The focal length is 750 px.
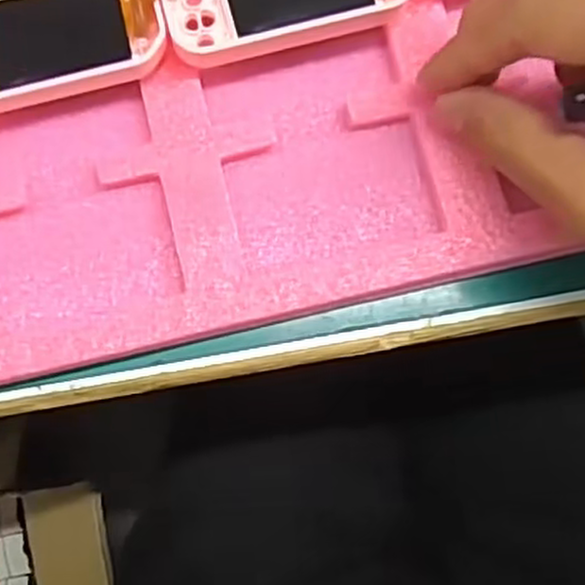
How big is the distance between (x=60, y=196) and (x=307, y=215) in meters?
0.084

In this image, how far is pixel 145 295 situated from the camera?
0.797ft

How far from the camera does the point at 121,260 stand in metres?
0.246

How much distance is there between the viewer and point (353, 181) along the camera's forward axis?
257 mm

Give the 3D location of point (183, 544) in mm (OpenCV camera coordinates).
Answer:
(-67, 152, 446)

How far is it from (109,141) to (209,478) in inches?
10.82

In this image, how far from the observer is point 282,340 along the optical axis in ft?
0.814

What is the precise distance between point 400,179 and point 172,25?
0.094 metres

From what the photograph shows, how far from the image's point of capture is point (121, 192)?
0.816 feet

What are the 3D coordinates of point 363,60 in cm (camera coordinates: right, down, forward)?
(2.3, -8.1, 26.6)

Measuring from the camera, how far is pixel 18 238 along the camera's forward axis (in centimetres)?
24.3

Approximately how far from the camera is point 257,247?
24.9cm

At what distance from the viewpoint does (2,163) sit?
0.246 m

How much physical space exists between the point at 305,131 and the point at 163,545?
292mm

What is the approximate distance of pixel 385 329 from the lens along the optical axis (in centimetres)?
25.5

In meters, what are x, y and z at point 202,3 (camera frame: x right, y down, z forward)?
(-0.032, -0.099, 0.255)
